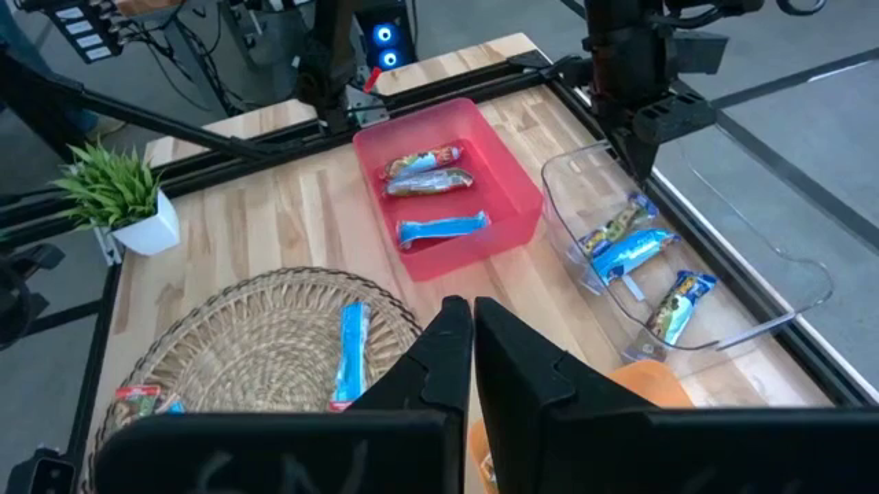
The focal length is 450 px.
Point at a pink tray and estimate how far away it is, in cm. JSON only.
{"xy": [501, 194], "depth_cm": 62.4}
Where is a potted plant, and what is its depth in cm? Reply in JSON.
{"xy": [107, 183], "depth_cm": 55.4}
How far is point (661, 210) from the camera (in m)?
0.567
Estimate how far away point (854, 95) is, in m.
1.901
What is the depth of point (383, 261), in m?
0.581
